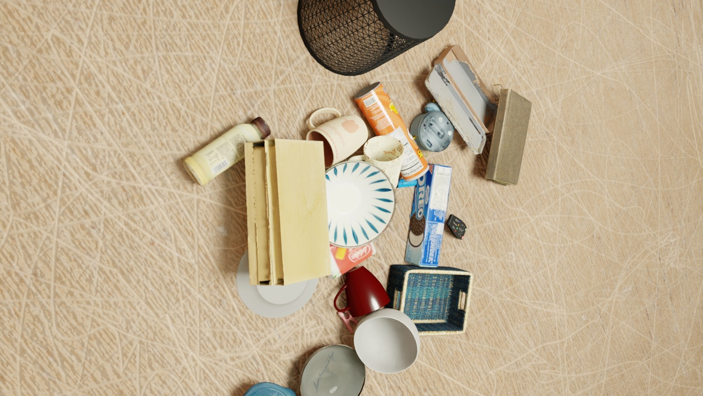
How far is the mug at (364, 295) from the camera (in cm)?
104.6
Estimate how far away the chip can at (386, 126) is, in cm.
105.5
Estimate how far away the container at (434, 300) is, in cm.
113.2
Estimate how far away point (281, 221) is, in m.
0.834
